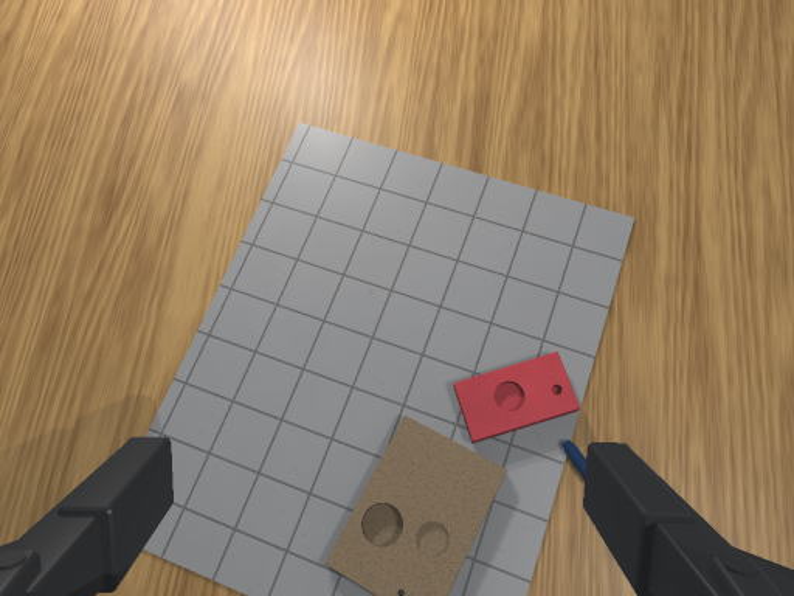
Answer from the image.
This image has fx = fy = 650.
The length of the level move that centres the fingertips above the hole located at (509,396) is 0.10 metres.
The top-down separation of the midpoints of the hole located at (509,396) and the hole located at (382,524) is 0.13 metres.
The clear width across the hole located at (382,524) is 0.03 metres.
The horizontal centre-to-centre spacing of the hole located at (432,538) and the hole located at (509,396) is 0.12 metres.
